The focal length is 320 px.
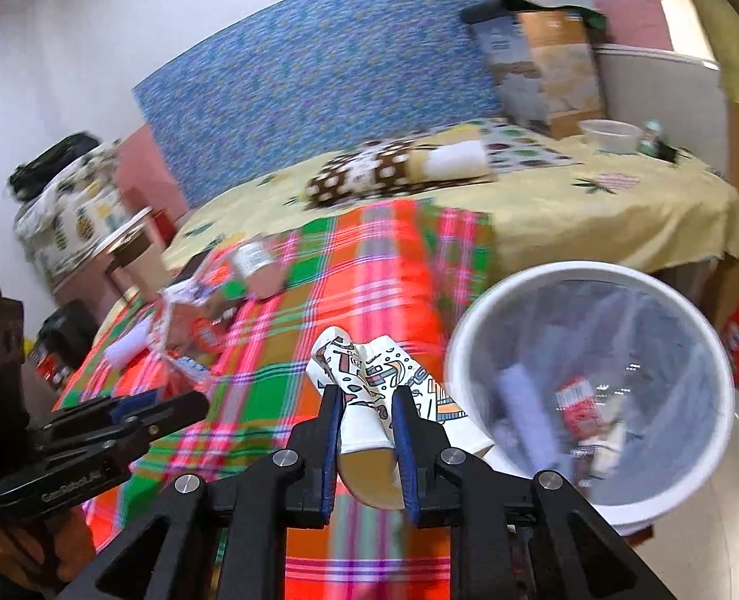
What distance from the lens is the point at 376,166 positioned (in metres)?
0.757

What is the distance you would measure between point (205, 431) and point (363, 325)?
0.556ft

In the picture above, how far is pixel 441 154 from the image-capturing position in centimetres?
70.0

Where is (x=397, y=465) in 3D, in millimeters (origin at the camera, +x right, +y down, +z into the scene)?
(10, 55, 96)

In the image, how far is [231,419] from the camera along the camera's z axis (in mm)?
240

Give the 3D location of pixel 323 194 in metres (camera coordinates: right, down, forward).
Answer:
(-0.122, -0.285, 0.824)

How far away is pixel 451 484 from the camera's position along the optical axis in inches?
2.72

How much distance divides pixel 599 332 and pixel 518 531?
298 millimetres

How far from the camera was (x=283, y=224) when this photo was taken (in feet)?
2.761

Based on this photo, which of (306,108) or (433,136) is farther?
(306,108)

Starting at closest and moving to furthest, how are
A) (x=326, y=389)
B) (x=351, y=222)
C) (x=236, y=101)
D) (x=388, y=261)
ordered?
(x=326, y=389) < (x=388, y=261) < (x=351, y=222) < (x=236, y=101)

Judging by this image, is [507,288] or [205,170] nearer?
[507,288]

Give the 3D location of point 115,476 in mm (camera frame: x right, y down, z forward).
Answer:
(-106, 72, 86)

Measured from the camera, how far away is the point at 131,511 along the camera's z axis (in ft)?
0.557

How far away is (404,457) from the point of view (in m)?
0.084

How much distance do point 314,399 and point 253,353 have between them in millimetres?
103

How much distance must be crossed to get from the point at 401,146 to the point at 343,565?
0.860m

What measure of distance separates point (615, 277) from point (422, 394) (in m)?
0.254

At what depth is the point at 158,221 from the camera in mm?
1277

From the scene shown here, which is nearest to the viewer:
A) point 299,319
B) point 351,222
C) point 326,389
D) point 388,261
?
point 326,389

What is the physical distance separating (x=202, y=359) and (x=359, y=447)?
11.48 inches

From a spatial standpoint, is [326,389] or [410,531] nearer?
[326,389]

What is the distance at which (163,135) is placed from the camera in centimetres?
124.5
